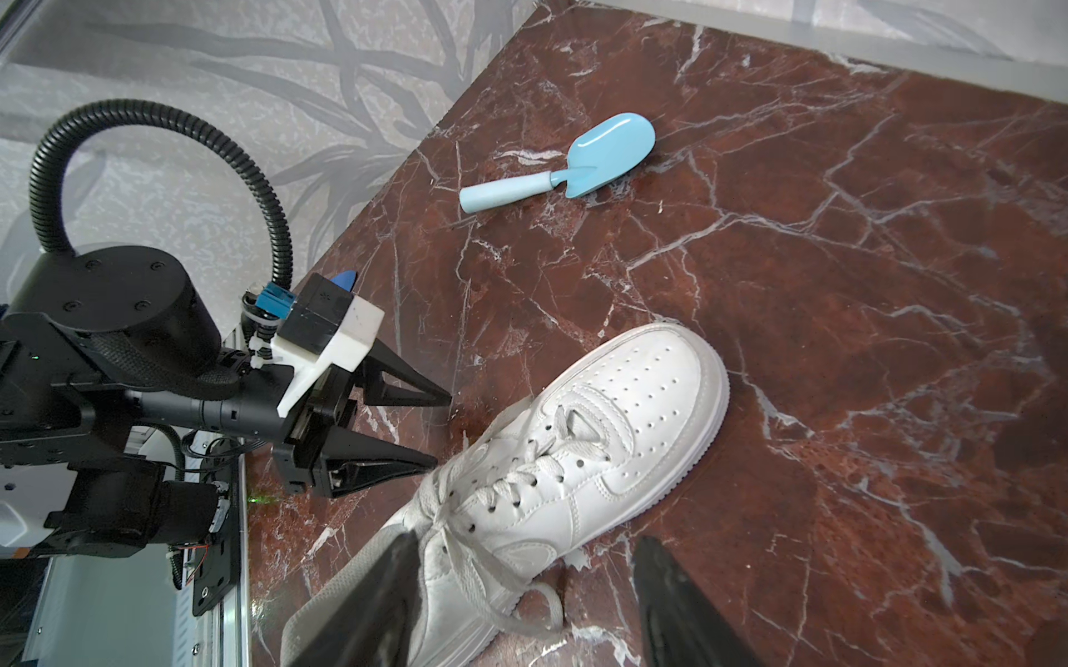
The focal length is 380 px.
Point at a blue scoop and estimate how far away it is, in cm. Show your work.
Pixel: (613, 147)
Endpoints: (485, 209), (653, 129)
Apparent span = √((653 − 485)² + (209 − 129)²) = 186 px
Actual span ≈ 17.8 cm
Depth = focal length × actual span ÷ apparent span = 380 × 17.8 ÷ 186 = 36.4 cm
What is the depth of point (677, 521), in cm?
22.8
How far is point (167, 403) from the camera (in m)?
0.245
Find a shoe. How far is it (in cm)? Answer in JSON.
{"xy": [580, 457], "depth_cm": 19.6}
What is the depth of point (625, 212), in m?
0.330
